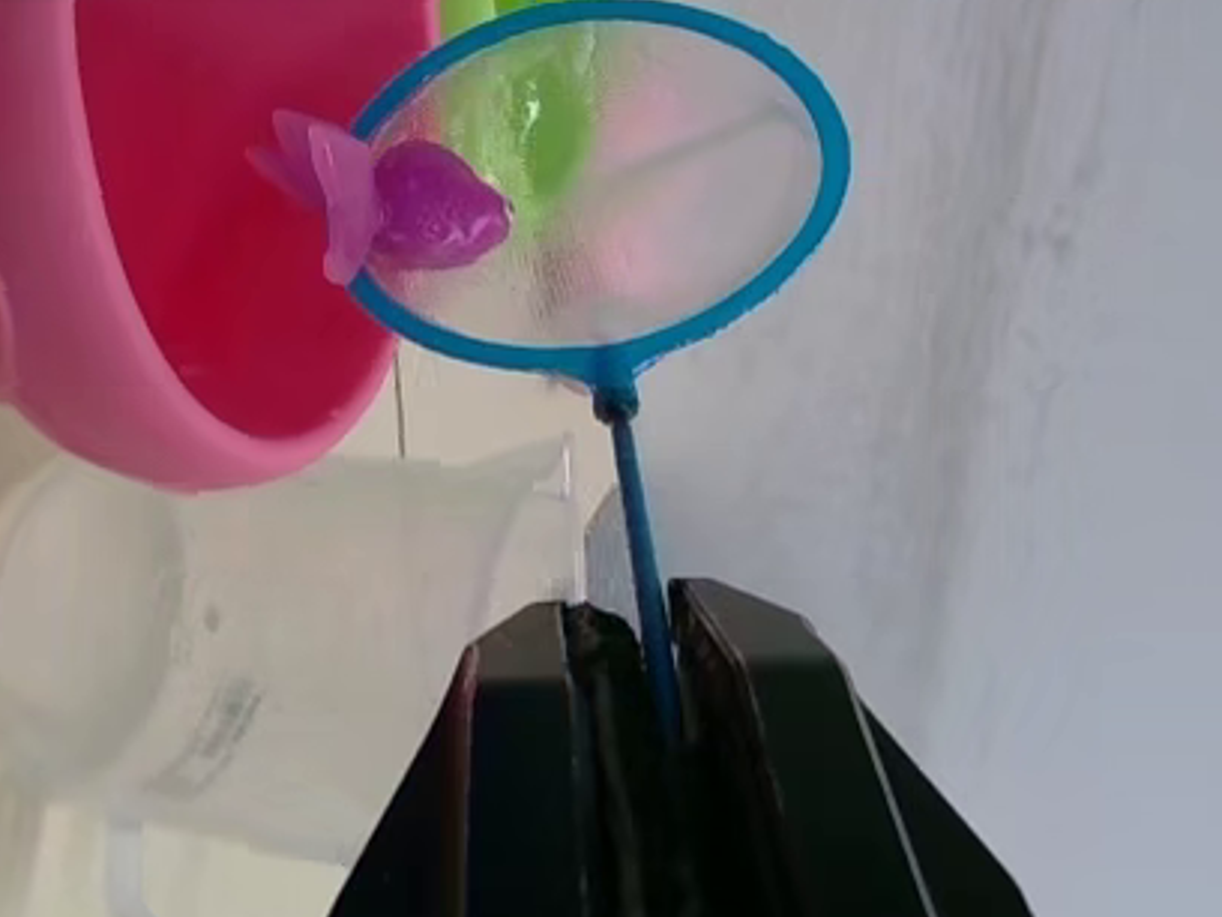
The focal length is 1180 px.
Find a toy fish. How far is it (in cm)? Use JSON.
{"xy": [405, 208], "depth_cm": 16.7}
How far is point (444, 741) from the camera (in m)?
0.073
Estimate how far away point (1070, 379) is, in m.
0.746
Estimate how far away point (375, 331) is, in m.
0.182
